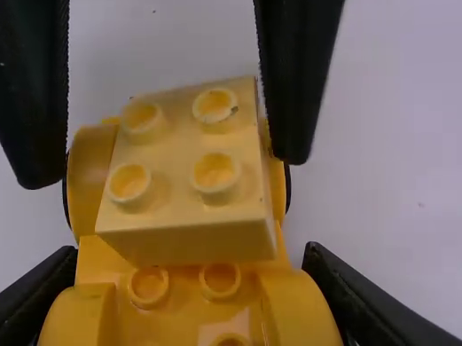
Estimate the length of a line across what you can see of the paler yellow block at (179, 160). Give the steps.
Real span ~ 4.1 cm
Edges: (173, 90), (188, 263)
Span in the image = sqrt((188 - 173)**2 + (263 - 90)**2) = 174 px
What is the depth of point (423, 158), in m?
0.125
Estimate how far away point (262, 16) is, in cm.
8.5
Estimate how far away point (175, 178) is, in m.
0.071
